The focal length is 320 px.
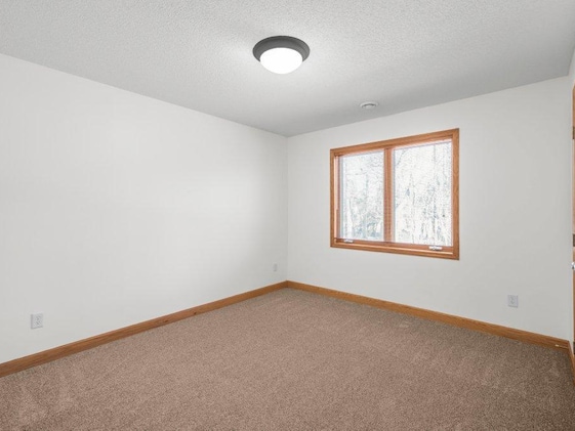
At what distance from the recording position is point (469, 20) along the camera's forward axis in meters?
2.01

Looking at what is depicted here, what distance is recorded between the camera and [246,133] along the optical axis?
445 cm

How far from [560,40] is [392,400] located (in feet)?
8.90

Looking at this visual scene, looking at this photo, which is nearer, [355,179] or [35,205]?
[35,205]

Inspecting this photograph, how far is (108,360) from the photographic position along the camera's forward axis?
2580 millimetres

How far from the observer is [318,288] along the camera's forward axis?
468 cm

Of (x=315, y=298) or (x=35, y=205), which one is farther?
(x=315, y=298)

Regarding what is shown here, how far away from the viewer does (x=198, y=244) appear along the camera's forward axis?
3806 mm

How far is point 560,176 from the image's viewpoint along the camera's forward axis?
286cm

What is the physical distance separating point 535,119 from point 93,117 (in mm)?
4076

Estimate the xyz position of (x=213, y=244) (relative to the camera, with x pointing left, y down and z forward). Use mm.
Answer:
(938, 365, 3985)

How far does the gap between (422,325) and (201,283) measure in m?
2.56

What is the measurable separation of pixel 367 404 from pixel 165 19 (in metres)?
2.74

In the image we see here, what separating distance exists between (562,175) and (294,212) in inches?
125

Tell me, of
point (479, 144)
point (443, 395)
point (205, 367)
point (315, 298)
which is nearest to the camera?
point (443, 395)

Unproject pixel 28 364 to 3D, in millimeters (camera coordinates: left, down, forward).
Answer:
(2060, 1188, 2459)

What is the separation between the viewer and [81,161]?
280 centimetres

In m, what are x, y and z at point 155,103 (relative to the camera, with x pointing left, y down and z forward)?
(1.42, -1.20, 3.36)

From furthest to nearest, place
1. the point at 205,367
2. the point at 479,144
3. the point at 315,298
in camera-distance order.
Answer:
the point at 315,298, the point at 479,144, the point at 205,367

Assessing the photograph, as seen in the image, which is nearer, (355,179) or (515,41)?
(515,41)

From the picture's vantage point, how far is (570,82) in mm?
2727

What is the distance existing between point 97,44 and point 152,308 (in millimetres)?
2482

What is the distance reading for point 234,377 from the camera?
2.34 metres
